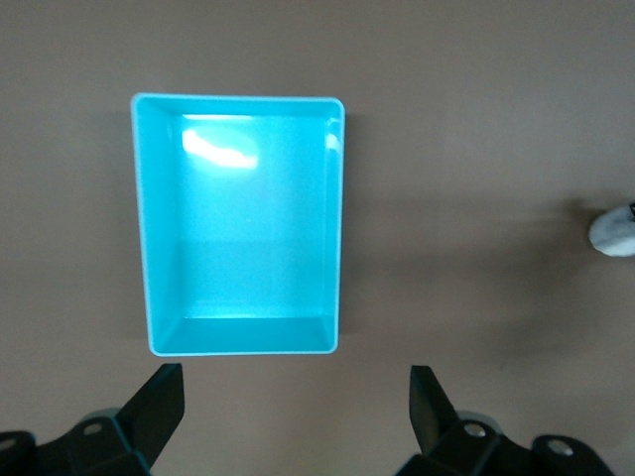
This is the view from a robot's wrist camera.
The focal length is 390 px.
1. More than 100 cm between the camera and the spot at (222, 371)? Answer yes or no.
No.
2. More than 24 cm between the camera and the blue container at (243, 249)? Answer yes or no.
Yes.
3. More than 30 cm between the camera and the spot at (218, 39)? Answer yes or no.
Yes.
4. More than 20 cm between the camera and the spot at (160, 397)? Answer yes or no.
No.
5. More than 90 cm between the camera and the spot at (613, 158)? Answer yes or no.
No.
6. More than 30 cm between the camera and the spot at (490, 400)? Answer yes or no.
Yes.
